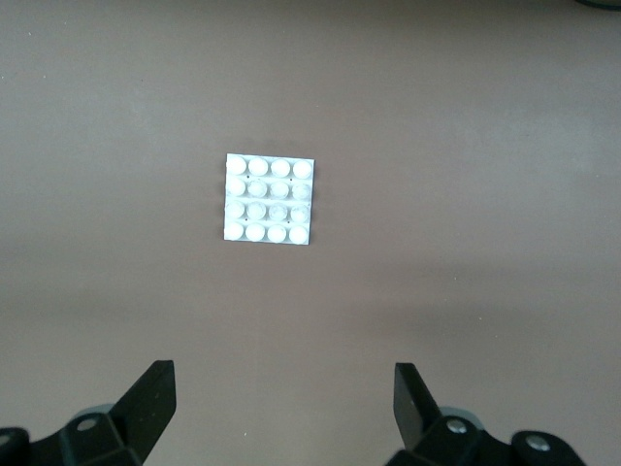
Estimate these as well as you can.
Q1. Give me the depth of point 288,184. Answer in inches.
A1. Its depth is about 21.8 in.

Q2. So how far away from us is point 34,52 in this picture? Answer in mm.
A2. Its depth is about 526 mm.

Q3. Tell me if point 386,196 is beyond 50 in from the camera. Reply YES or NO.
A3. NO

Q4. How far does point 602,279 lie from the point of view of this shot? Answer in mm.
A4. 584 mm, roughly.

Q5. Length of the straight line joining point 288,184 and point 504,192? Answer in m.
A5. Straight line: 0.325 m.

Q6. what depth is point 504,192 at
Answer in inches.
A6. Its depth is about 22.3 in.

